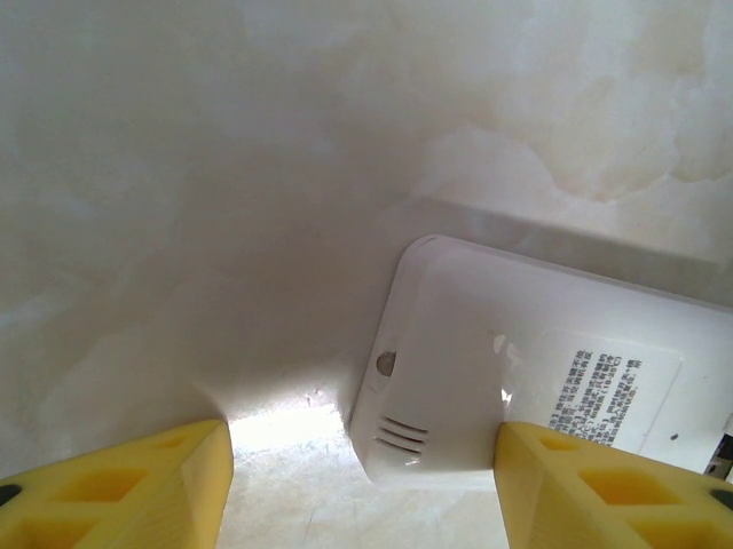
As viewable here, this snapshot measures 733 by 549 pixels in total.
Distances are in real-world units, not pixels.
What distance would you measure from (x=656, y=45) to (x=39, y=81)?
0.12 m

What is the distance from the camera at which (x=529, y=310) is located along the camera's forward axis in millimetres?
87

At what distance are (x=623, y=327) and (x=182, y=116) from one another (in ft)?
0.31

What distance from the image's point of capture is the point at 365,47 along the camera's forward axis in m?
0.08

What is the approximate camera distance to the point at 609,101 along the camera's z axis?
0.10 m

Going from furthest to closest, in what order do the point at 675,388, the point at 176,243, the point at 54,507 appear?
the point at 675,388 > the point at 176,243 > the point at 54,507

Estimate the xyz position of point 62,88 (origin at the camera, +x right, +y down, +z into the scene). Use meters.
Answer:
(-0.046, -0.029, 0.069)

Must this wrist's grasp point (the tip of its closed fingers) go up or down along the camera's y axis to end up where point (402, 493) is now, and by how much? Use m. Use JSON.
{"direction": "down", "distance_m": 0.019}

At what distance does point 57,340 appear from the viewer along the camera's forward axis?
78 millimetres

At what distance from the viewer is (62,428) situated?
3.25 inches

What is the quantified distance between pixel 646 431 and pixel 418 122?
0.291 feet

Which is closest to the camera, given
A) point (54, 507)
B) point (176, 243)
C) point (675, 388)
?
point (54, 507)

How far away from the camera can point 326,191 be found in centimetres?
8.5

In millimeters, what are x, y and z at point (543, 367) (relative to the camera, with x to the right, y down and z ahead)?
(37, 18, 91)

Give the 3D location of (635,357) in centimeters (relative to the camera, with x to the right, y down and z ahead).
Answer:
(6.0, 1.7, 9.7)

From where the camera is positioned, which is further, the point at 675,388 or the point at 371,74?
the point at 675,388

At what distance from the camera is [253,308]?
8.7 cm

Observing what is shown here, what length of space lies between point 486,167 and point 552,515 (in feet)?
0.21

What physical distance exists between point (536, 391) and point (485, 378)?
0.51 inches

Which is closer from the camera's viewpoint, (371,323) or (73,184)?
(73,184)

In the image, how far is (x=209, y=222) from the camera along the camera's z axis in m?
0.08

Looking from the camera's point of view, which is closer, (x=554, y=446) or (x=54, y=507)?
(x=54, y=507)

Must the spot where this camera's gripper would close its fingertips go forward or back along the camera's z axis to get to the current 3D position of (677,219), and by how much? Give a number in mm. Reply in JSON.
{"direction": "forward", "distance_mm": 19}

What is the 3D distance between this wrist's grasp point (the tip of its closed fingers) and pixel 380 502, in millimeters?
27

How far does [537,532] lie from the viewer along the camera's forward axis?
0.07 m

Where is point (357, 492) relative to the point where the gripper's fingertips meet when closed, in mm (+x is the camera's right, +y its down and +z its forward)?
(-1, 17, 13)

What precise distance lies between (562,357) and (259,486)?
0.07 m
